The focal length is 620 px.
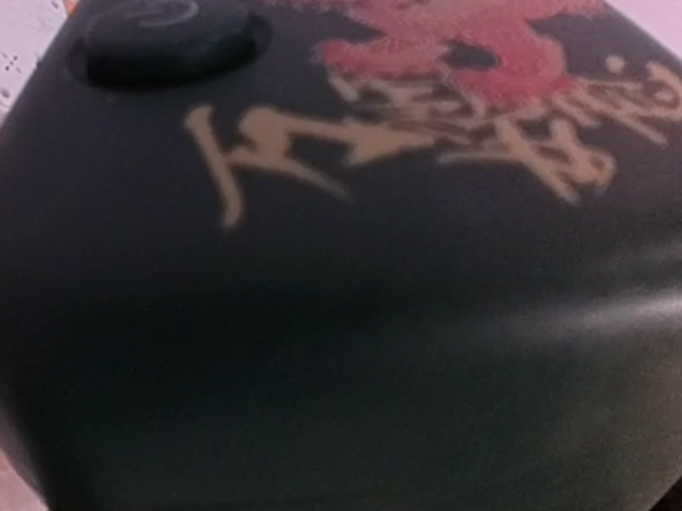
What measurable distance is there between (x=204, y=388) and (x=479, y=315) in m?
0.01

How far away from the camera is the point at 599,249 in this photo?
34 millimetres

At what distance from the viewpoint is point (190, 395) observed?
0.03 metres

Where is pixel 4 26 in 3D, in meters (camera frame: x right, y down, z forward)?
(-0.177, -0.120, 0.275)

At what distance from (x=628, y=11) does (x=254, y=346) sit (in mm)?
843

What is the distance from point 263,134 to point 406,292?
14 millimetres

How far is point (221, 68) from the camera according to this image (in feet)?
0.14

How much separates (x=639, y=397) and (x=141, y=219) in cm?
3.5

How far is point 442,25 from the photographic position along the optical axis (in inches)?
1.93

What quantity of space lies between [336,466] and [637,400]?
21 mm

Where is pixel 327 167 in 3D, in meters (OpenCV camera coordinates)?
(-0.001, -0.005, 0.037)

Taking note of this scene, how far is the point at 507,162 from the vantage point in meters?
0.04

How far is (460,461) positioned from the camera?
0.04 metres

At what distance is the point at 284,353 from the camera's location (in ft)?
0.11

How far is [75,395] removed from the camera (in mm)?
32

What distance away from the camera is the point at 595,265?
1.33 inches

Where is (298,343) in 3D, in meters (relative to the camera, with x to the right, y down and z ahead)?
(-0.002, 0.005, 0.032)
